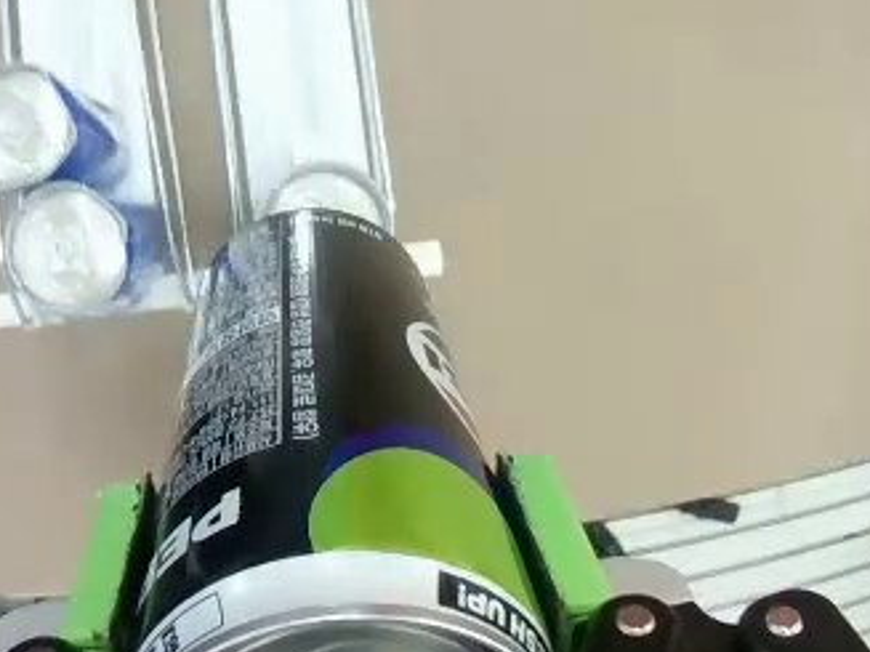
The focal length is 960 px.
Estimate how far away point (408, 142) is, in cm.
51.8
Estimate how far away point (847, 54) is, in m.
0.522
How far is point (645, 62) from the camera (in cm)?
52.0
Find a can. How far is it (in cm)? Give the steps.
Pixel: (27, 131)
Endpoints: (36, 67), (39, 181)
Apparent span = sqrt((39 - 36)**2 + (181 - 67)**2) = 114 px
Real span ~ 4.7 cm
Depth = focal length * real span / apparent span = 960 * 4.7 / 114 = 39.6 cm
